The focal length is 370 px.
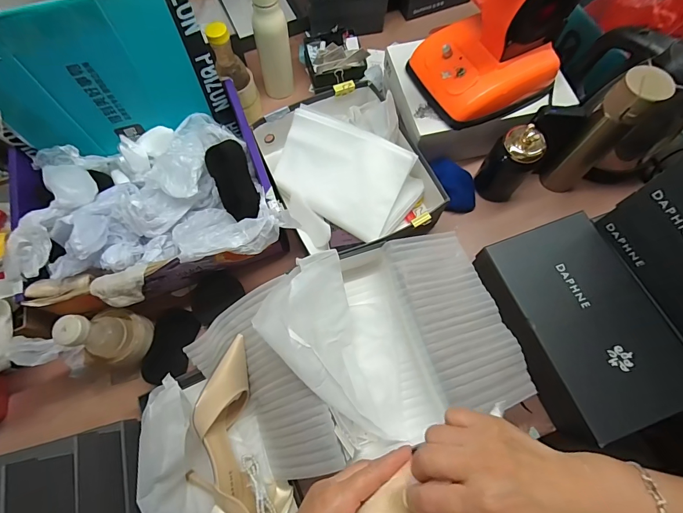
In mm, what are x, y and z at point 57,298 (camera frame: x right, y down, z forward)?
(-417, 62, 514)

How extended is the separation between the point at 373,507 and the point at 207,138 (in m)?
0.541

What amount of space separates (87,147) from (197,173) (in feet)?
0.827

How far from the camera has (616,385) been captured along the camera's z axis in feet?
1.712

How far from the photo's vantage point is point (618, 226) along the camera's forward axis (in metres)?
0.566

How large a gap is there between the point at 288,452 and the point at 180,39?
2.103ft

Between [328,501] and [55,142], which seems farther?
[55,142]

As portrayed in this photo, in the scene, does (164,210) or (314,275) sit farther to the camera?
(164,210)

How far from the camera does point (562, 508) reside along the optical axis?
0.801 feet

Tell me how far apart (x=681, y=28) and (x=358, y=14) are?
1.955ft

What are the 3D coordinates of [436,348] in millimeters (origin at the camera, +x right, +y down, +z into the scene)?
(139, 135, 551)

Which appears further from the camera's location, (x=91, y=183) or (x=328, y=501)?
(x=91, y=183)

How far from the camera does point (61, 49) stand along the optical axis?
48.8cm

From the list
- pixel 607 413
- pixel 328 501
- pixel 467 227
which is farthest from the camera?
pixel 467 227

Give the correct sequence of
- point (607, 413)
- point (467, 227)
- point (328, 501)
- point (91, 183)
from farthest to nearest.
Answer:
point (467, 227), point (91, 183), point (607, 413), point (328, 501)

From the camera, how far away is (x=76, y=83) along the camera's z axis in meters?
0.536

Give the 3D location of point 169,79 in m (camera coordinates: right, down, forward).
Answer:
(-0.284, -0.292, 0.584)

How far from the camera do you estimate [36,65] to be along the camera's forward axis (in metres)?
0.498

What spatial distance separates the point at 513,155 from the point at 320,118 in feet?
1.093

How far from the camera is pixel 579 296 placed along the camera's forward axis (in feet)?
1.830

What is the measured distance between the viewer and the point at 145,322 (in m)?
0.586

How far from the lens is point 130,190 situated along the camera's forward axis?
59.8 cm

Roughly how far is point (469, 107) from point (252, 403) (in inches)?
23.82
